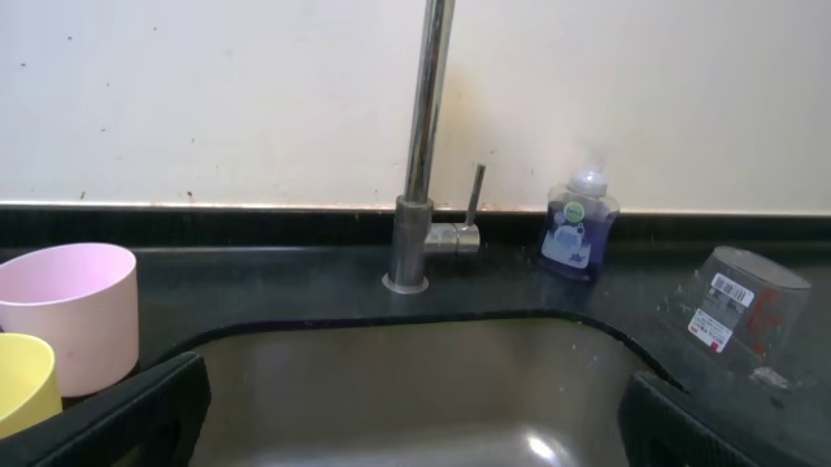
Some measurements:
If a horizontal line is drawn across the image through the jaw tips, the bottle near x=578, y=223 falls above it.
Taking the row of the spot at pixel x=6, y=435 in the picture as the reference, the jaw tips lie above it.
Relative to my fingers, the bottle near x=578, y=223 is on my right.
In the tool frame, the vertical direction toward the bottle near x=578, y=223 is down.
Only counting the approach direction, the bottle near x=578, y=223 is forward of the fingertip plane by 37.0 centimeters.
